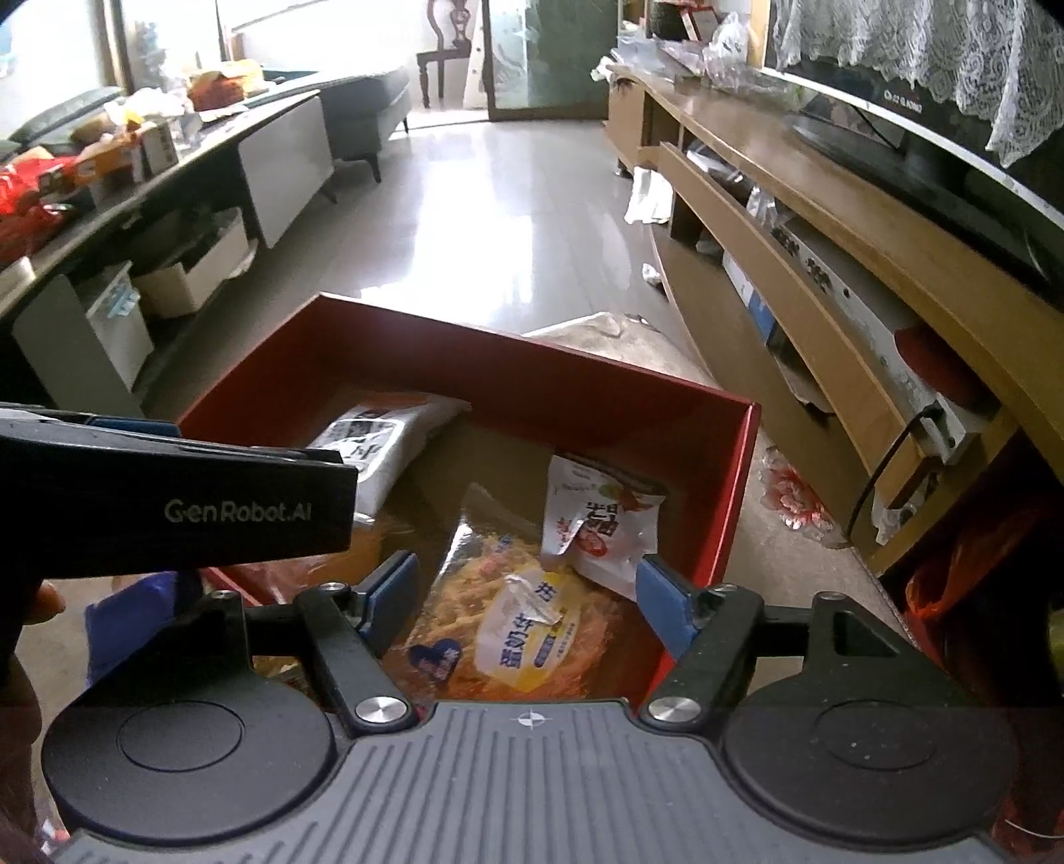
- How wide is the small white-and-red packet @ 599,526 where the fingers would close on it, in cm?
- About 5.5 centimeters
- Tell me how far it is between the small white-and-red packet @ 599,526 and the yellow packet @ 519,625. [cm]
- About 5.9 centimeters
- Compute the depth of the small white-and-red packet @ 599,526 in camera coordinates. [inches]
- About 8.6 inches
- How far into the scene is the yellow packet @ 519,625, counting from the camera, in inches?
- About 7.4 inches
